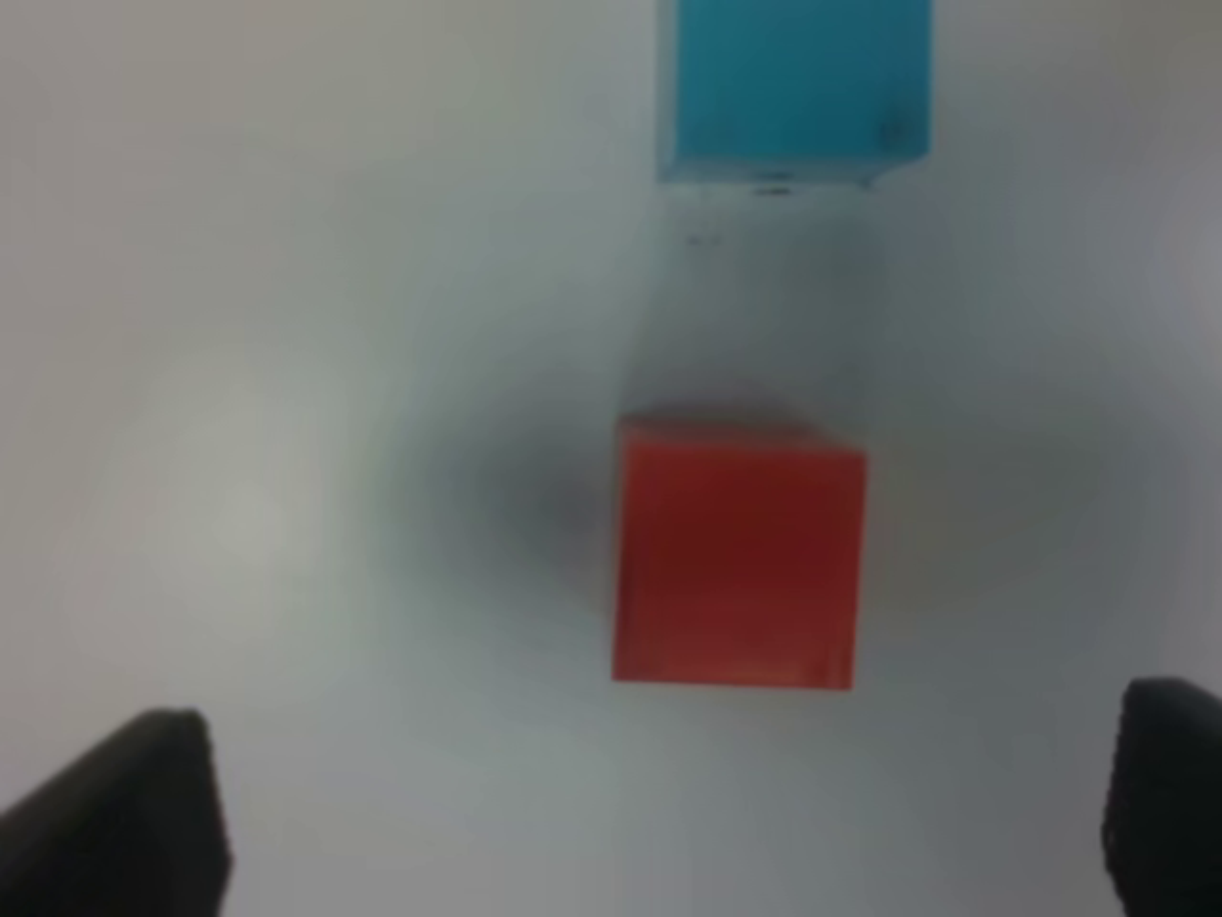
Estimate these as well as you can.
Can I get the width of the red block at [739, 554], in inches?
Just about 1.5 in.
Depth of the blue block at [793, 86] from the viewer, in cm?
Looks like 17.1 cm.
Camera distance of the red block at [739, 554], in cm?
17.8 cm or so.
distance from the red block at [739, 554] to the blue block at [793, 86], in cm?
It's about 7.0 cm.
